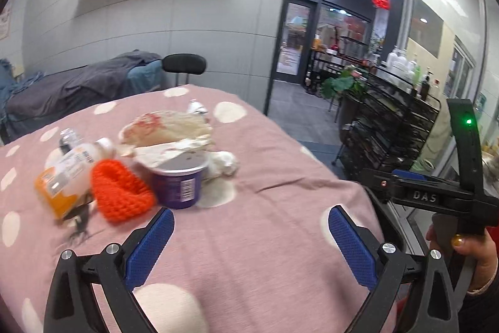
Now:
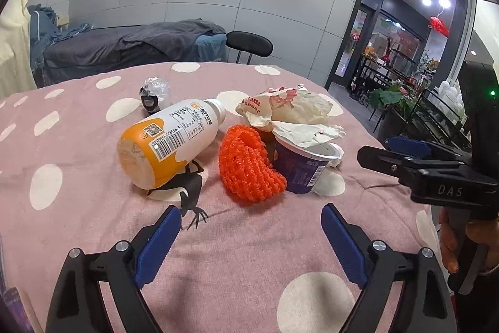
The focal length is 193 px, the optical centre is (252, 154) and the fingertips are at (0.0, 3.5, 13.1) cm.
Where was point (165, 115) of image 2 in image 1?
[57, 163]
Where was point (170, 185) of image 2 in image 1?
[71, 214]
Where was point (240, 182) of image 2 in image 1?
[99, 207]
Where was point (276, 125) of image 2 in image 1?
[136, 152]
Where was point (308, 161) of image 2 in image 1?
[168, 178]
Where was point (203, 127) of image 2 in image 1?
[85, 166]
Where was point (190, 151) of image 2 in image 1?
[77, 187]
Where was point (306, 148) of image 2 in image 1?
[156, 167]
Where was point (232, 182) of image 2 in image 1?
[98, 208]
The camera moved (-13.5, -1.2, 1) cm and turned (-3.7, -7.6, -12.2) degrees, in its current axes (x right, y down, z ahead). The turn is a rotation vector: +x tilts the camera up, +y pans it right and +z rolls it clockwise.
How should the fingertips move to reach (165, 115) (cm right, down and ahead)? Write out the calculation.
Match in image 1: (57, 163)
Lens distortion: too large to triangulate
Depth by eye ≈ 16.2 cm
Right of the camera ≈ -7.9 cm
Down from the camera ≈ -3.5 cm
From the fingertips = (right, down, depth) − fingertips = (-7.9, -3.5, 16.2) − (0.0, 3.5, 13.1) = (-7.9, -7.0, 3.1) cm
Would closing now pinch that exact spot? no
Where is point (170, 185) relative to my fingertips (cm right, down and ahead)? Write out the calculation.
Match in image 1: (71, 214)
Lens distortion: too large to triangulate
Depth by eye ≈ 17.3 cm
Right of the camera ≈ -7.9 cm
Down from the camera ≈ 3.0 cm
From the fingertips = (right, down, depth) − fingertips = (-7.9, 3.0, 17.3) − (0.0, 3.5, 13.1) = (-7.9, -0.5, 4.2) cm
Would closing now pinch that exact spot? no
